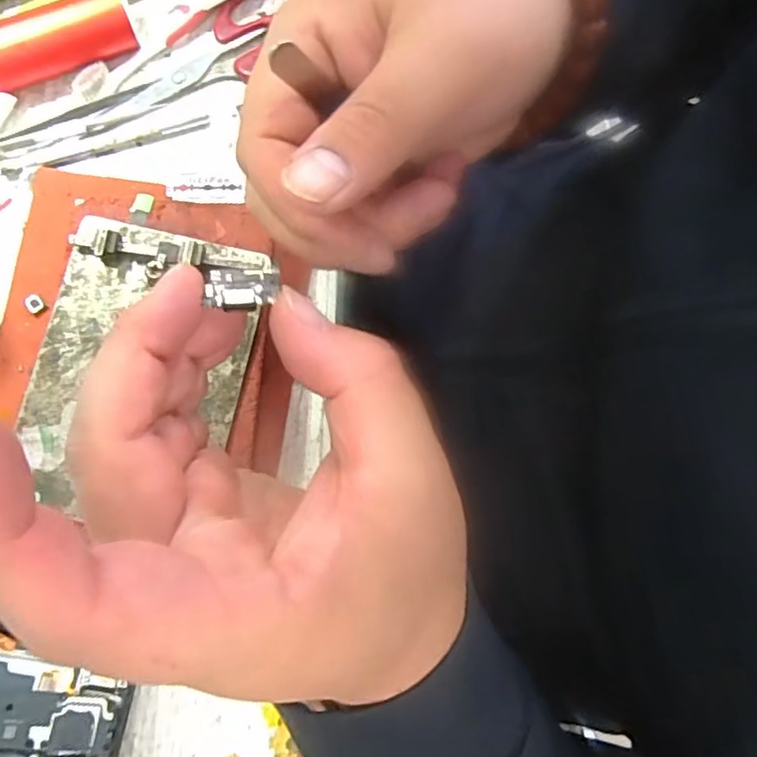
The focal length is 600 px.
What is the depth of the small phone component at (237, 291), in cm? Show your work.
Opposite edges: (204, 287), (281, 287)
Real span ~ 2.1 cm
Span in the image = 281 - 204 = 77 px
Distance from the camera = focal length * real span / span in the image = 600 * 2.1 / 77 = 16.4 cm
